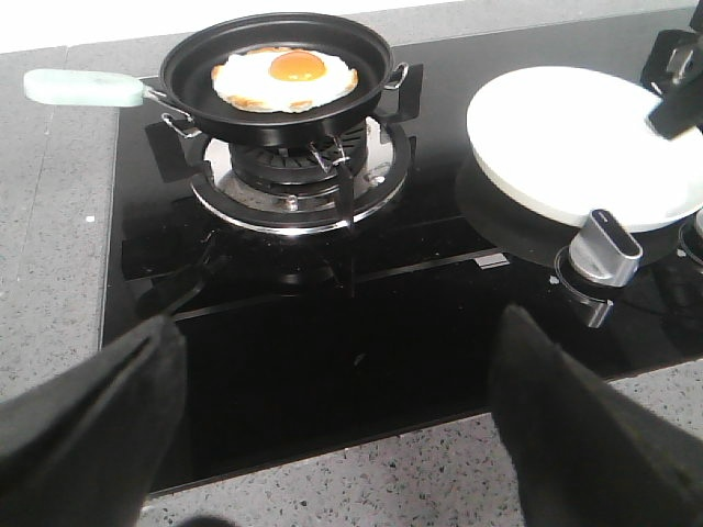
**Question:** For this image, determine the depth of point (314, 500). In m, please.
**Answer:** 0.262

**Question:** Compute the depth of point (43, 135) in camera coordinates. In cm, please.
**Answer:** 47.8

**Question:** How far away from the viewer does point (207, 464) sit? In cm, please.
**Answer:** 27.3

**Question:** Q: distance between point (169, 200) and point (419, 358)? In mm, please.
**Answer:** 227

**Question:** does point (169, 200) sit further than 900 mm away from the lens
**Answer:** No

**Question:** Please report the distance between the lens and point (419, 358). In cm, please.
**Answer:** 31.4

